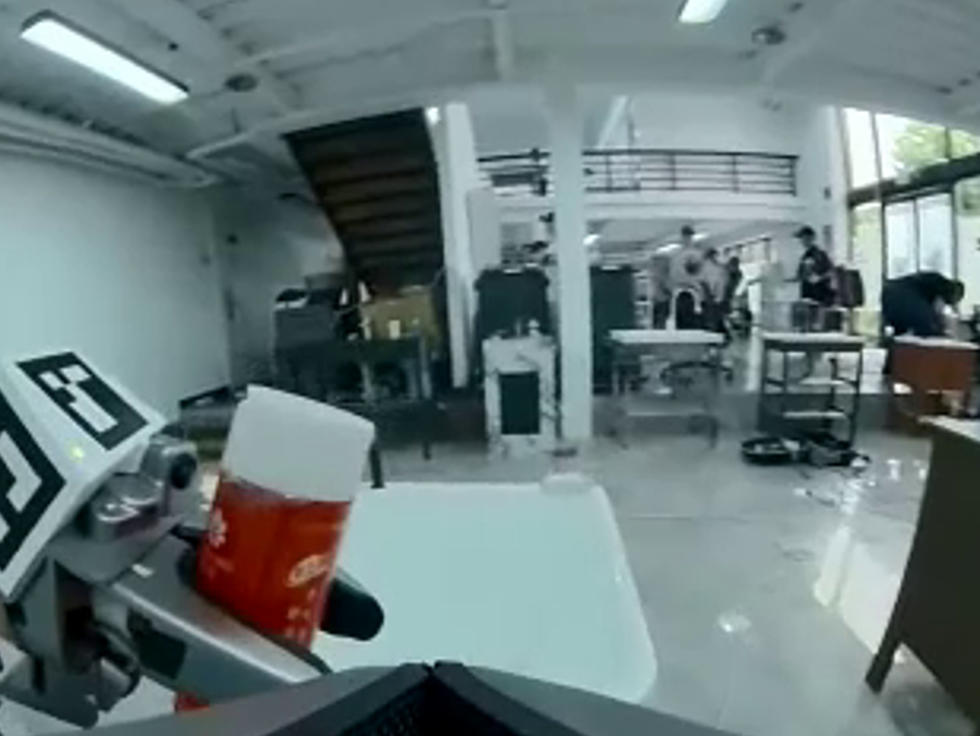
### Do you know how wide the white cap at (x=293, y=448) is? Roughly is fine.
The real width of the white cap at (x=293, y=448) is roughly 3 centimeters.

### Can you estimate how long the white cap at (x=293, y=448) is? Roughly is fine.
The overall length of the white cap at (x=293, y=448) works out to 5 centimeters.

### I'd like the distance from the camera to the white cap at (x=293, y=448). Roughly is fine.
From the lens, the white cap at (x=293, y=448) is about 17 centimeters away.

